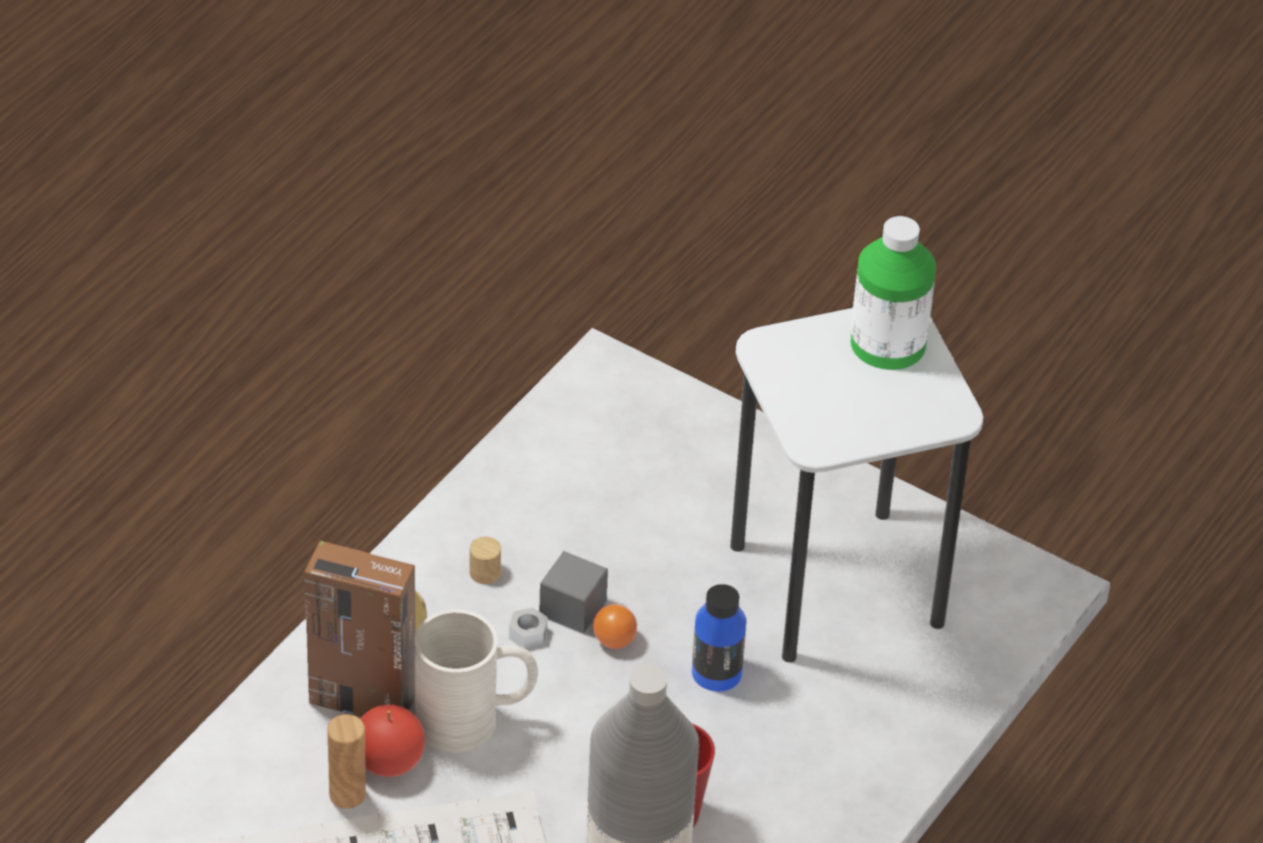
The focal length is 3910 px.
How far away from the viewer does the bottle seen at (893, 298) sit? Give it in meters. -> approx. 3.36m
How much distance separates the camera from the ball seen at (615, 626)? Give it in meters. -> approx. 3.51m
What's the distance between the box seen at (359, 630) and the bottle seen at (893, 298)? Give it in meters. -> approx. 0.54m
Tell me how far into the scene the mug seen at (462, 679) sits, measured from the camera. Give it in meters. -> approx. 3.37m
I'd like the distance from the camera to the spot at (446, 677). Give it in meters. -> approx. 3.37m
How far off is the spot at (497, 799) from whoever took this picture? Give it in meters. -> approx. 3.41m
